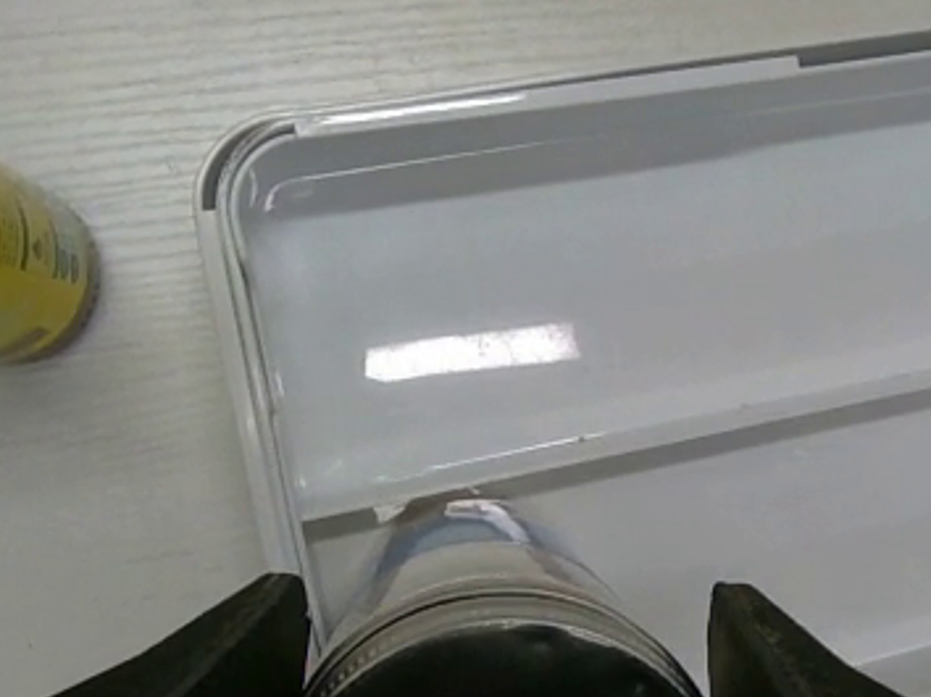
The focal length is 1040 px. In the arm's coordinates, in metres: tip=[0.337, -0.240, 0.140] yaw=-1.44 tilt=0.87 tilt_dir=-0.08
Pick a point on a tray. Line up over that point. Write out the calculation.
Tray: at (740, 314)
Spot straight below the gripper: (505, 604)
Offset right in the picture: about 0.088 m
Offset up in the picture: about 0.059 m
Picture right, in the arm's axes = (cos(yaw), sin(yaw)) = (cos(-1.44), sin(-1.44)) = (0.130, -0.991)
Picture up, in the arm's axes = (-sin(yaw), cos(yaw)) = (0.991, 0.130)
Move = offset right * picture right + offset up * picture up = 0.088 * (0.130, -0.991) + 0.059 * (0.991, 0.130) = (0.070, -0.080) m
New position = tip + move = (0.337, -0.240) + (0.070, -0.080) = (0.407, -0.320) m
Length of the move = sqrt(0.070^2 + (-0.080)^2) = 0.106 m
Lined up before the move (within 0.02 m)? 0.106 >= 0.02, so no
